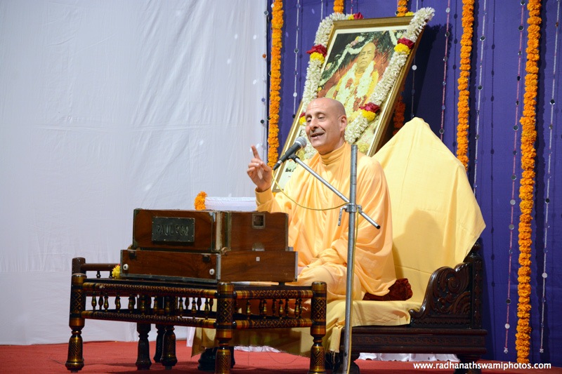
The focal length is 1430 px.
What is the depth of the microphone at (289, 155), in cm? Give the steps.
Edge pixels: (273, 170), (305, 138)
Real span across the line of sight ~ 20.1 cm
Span in pixels = sqrt((305 - 273)**2 + (170 - 138)**2) = 45 px
Distance = focal length * real span / span in pixels = 1430 * 20.1 / 45 = 638.7 cm
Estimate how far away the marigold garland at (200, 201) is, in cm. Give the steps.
Edge pixels: (201, 191), (199, 210)
Real span across the line of sight ~ 14.7 cm
Span in pixels = sqrt((201 - 199)**2 + (210 - 191)**2) = 19 px
Distance = focal length * real span / span in pixels = 1430 * 14.7 / 19 = 1106.4 cm
